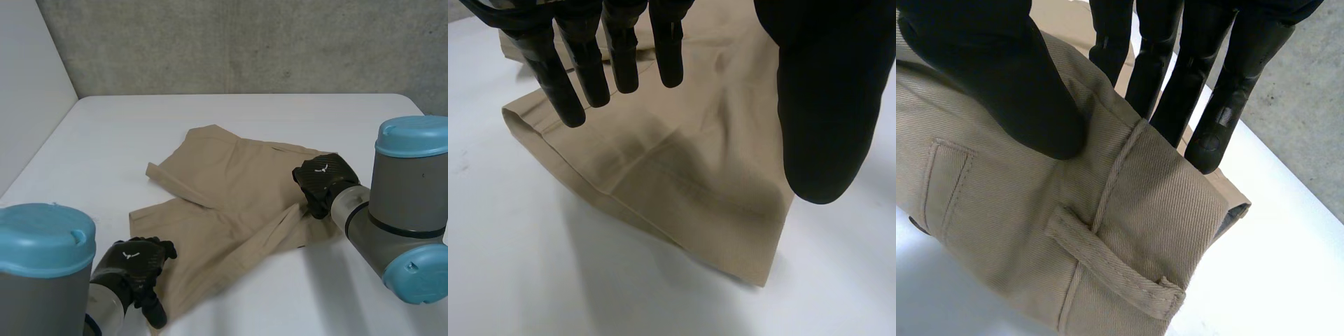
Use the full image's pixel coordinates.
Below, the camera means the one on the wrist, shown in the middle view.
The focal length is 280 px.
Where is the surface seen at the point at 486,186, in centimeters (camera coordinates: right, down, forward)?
(-17.4, 1.5, 25.5)

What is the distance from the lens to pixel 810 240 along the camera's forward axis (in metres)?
0.20

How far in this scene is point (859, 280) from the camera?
0.18 m

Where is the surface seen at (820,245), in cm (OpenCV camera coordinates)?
(10.6, 5.5, 19.7)

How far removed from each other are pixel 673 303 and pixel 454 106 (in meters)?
0.37

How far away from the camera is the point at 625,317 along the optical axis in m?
0.18

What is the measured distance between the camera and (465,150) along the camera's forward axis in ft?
0.94

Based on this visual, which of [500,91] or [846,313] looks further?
[500,91]

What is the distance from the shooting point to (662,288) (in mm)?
189

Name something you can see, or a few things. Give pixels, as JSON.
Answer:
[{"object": "shorts", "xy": [693, 174]}]

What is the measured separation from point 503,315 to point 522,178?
11.8 cm

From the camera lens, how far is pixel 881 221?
0.672ft

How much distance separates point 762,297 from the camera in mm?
180

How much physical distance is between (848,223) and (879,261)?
31 mm

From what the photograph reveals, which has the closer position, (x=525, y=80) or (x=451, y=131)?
(x=451, y=131)

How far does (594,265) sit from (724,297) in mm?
96

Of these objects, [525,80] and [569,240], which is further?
[525,80]

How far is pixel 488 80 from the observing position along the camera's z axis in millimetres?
386
